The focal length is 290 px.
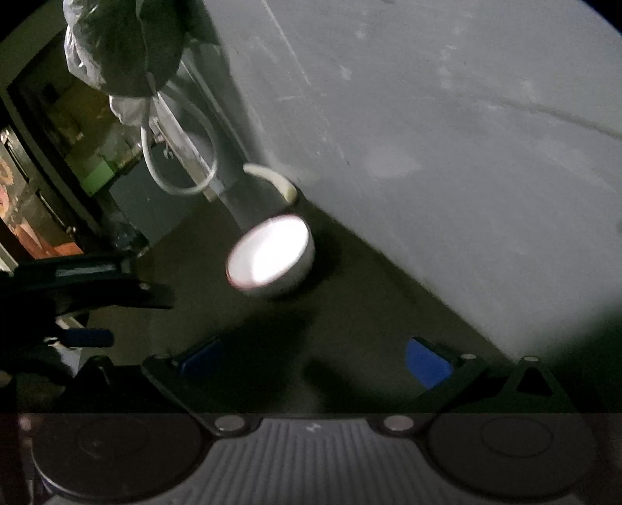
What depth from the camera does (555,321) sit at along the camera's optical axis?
8.9 cm

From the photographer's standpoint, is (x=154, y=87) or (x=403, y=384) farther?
(x=154, y=87)

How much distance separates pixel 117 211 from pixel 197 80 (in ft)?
4.58

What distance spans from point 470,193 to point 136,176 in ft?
3.75

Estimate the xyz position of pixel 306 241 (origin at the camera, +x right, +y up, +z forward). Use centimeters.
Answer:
(-0.7, 2.3, 22.4)

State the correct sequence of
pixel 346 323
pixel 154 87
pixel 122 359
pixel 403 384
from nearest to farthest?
pixel 403 384 < pixel 346 323 < pixel 122 359 < pixel 154 87

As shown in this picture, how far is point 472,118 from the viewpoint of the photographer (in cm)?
7.5

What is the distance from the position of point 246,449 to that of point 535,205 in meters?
0.10

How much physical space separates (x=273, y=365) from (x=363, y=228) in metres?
0.14

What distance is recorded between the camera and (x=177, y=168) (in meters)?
0.95

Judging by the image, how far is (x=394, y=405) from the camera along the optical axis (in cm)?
14.4

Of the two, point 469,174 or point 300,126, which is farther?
point 300,126

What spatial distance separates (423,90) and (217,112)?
23.59 inches

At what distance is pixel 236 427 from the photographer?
53 mm

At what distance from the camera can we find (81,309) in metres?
0.13

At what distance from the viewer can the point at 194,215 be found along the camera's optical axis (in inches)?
19.07

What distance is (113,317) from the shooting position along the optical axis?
14.81 inches

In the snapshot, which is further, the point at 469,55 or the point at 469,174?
the point at 469,174

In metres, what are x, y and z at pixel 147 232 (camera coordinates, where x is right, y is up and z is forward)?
(-0.690, 0.160, 1.040)

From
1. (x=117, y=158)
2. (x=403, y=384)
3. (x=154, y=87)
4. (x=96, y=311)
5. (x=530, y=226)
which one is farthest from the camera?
(x=117, y=158)

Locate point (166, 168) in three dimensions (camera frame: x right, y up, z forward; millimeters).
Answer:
(-555, 385, 932)

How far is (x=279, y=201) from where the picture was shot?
1.195 feet

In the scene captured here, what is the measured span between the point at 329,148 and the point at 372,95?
0.09 metres
